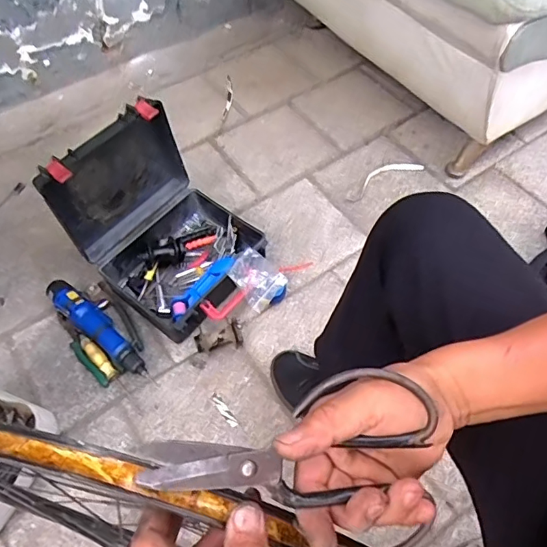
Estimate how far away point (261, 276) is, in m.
0.970
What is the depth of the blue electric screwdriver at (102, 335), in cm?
98.4
